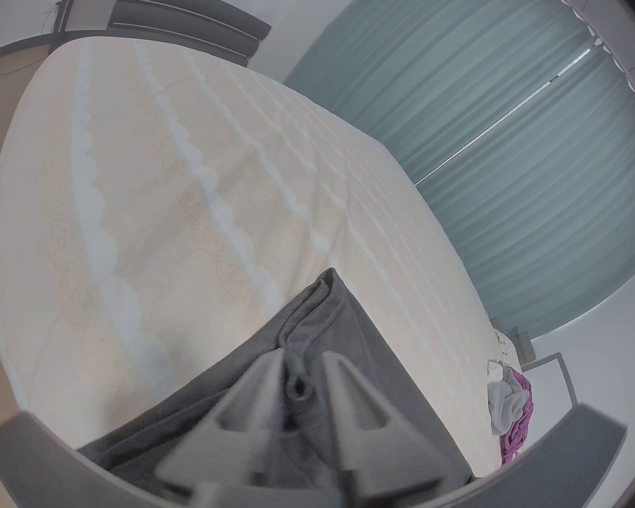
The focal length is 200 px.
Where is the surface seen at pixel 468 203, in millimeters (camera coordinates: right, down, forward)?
(1111, -367, 1257)

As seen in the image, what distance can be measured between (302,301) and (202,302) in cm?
6.3

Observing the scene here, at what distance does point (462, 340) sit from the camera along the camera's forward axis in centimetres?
37.7

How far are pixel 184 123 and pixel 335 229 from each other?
0.18 m

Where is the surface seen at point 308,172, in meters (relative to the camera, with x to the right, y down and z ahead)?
(-0.011, -0.100, 0.235)

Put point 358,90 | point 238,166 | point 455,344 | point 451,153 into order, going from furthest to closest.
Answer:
point 358,90, point 451,153, point 455,344, point 238,166

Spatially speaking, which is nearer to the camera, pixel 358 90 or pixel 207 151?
pixel 207 151

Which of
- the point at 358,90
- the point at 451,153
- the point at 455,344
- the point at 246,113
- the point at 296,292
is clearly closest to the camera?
the point at 296,292

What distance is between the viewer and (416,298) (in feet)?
0.91

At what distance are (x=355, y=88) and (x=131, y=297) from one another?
78.23 inches

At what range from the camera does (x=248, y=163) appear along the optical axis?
17.2cm

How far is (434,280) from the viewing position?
39.6cm

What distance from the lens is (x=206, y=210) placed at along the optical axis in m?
0.12

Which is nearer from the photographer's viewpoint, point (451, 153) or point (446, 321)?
point (446, 321)

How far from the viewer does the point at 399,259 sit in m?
0.30

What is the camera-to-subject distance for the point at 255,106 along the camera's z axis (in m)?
0.25

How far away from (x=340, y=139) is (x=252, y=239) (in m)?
0.43

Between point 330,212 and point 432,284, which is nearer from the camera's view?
point 330,212

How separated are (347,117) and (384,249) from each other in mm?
1698

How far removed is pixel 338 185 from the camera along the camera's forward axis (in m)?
0.28

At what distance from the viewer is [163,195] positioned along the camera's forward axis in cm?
10.1

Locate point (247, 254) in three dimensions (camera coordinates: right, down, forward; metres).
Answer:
(-0.046, 0.001, 0.127)

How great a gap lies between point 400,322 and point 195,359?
206 mm
